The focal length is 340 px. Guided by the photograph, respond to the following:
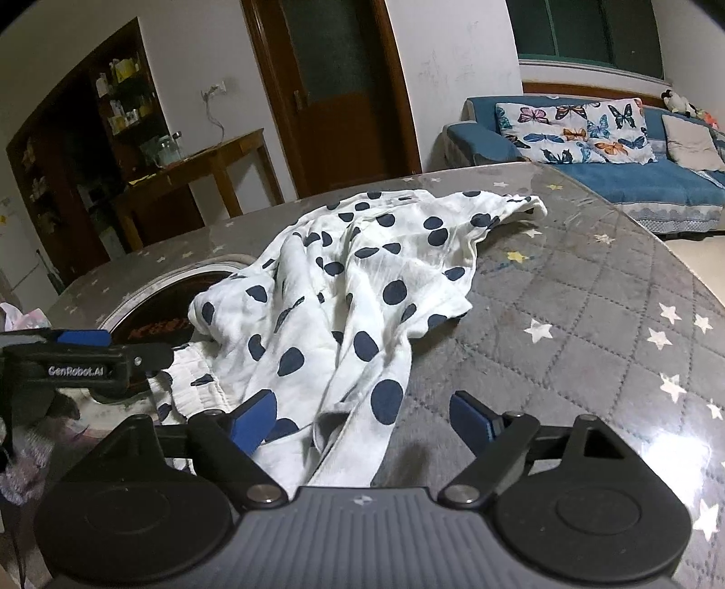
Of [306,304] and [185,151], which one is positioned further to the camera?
[185,151]

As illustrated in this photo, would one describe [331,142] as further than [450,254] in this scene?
Yes

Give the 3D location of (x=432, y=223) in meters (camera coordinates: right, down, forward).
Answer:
(0.079, -0.106, 0.372)

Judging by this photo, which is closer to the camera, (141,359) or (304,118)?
(141,359)

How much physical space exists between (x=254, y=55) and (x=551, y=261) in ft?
7.431

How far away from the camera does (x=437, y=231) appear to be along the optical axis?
1.093ft

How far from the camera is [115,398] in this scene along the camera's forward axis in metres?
0.269

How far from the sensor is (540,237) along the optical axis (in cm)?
32.5

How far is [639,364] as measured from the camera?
0.171m

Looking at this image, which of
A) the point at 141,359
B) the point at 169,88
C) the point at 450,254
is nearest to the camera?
the point at 141,359

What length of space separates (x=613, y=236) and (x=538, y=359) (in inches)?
8.43

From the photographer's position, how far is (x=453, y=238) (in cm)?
32.0

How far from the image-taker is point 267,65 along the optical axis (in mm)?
1652

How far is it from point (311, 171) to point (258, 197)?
42.4 cm

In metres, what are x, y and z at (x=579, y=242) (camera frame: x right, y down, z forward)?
(0.228, -0.078, 0.298)

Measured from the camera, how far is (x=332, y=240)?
0.369m

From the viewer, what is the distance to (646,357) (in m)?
0.173

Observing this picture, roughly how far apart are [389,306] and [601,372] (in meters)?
0.167

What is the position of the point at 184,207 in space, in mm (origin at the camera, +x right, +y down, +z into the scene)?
(-1380, -843, 2267)

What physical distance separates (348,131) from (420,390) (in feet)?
7.720

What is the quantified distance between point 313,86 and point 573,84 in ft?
6.531

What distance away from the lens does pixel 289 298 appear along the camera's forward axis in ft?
0.835

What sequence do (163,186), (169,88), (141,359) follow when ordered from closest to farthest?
(141,359) → (163,186) → (169,88)
